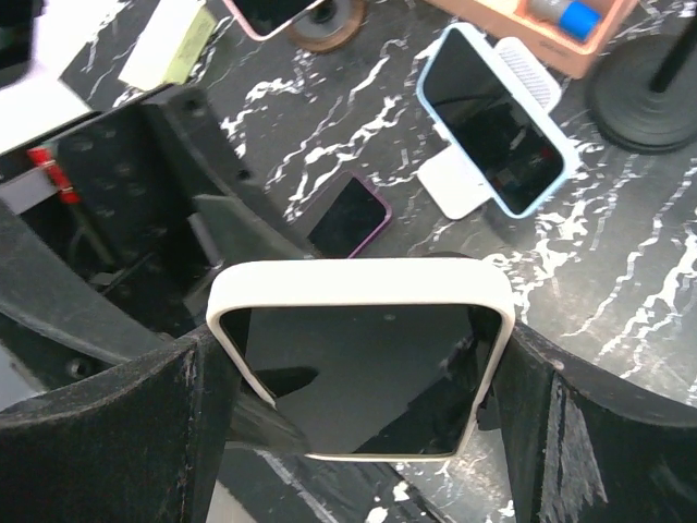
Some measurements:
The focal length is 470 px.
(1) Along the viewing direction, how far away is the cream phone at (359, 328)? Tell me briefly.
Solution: Seen from the camera, the cream phone at (359, 328) lies at a depth of 11.5 centimetres.
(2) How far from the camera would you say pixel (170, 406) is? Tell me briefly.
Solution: Measured from the camera, pixel (170, 406) is 9.7 centimetres away.
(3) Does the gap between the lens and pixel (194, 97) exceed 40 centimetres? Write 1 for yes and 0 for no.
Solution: 0
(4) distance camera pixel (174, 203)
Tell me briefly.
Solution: The distance from the camera to pixel (174, 203) is 19.8 centimetres.
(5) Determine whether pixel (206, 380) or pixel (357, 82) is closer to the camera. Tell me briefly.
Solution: Of pixel (206, 380) and pixel (357, 82), nearest the camera position is pixel (206, 380).
